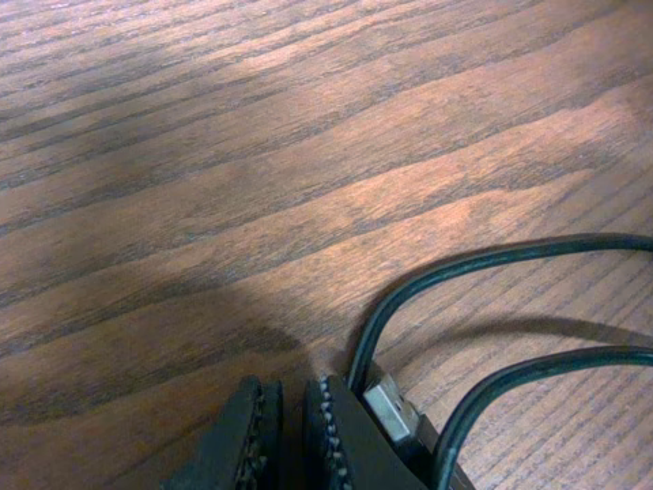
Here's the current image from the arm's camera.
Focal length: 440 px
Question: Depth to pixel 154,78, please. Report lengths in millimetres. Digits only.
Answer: 123

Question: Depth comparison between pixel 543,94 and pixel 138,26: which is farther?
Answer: pixel 543,94

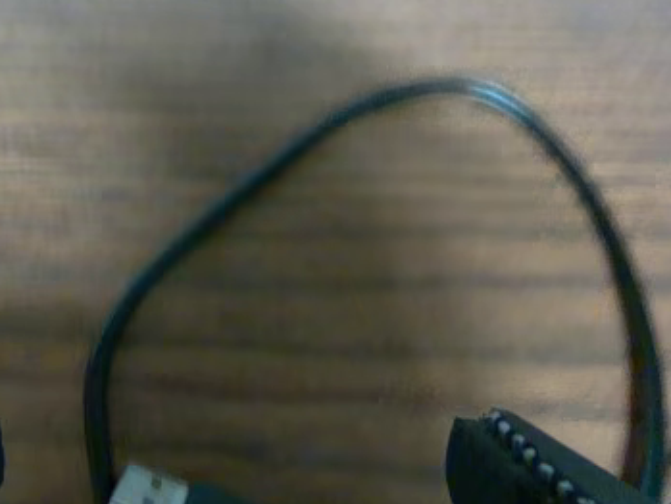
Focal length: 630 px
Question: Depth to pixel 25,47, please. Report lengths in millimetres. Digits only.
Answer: 141

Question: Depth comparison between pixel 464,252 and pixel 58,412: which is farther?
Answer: pixel 464,252

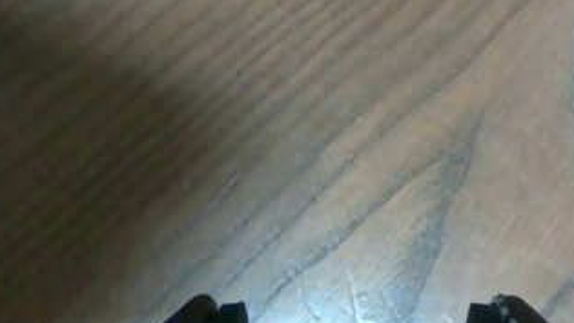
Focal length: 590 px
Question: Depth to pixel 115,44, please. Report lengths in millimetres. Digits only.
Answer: 147

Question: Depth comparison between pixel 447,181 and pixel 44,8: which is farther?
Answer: pixel 447,181

